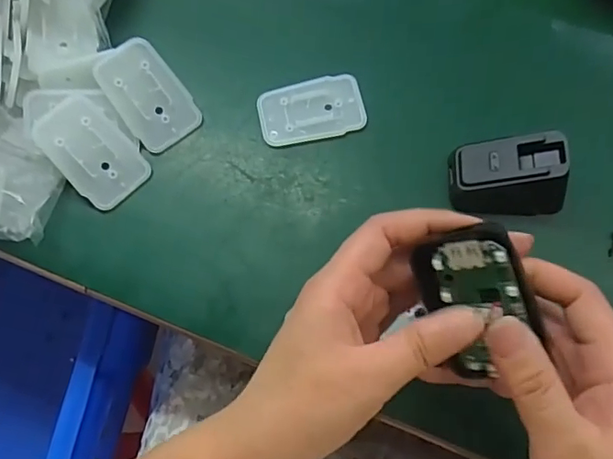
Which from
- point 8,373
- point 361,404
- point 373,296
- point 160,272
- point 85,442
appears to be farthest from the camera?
point 8,373

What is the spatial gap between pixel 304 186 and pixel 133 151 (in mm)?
115

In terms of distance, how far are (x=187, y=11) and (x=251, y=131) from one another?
0.14 meters

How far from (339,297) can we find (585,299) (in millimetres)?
105

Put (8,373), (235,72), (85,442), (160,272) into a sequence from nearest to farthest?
(160,272)
(85,442)
(235,72)
(8,373)

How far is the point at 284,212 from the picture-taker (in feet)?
1.11

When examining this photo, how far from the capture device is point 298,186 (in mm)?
343

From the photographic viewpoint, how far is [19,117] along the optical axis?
0.34m

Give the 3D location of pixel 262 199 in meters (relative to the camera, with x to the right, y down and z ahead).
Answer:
(-0.028, -0.019, 0.341)

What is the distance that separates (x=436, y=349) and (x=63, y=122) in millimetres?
265

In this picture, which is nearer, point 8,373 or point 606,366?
point 606,366

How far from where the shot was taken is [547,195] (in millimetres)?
327

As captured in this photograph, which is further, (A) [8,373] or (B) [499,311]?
(A) [8,373]

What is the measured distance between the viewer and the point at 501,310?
0.22m

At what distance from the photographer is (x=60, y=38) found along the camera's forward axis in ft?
1.15

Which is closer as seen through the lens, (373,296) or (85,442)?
(373,296)

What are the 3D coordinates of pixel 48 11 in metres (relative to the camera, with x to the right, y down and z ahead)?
(-0.170, -0.143, 0.348)

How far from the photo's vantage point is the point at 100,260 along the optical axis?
340 mm

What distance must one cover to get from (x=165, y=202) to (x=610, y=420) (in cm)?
26.8

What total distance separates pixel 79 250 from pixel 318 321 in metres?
0.20

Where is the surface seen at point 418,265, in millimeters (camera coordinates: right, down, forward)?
(48, 15, 224)

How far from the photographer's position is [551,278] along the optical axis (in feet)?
0.77

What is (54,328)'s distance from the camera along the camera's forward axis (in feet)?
1.89
